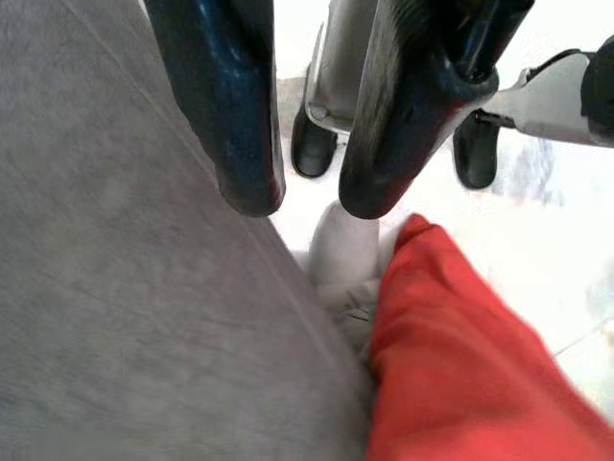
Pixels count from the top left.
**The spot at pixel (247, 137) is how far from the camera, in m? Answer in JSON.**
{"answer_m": 0.065}

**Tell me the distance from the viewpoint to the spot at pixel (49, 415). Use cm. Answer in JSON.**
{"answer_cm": 16.8}

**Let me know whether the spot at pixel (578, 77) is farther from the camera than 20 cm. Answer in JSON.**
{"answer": true}

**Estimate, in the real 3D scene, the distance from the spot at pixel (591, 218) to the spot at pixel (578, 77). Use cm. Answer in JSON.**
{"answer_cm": 44.8}

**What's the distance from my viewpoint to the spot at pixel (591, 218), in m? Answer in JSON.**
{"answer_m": 0.698}

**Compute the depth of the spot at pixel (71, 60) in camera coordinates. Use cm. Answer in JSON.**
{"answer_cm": 20.6}

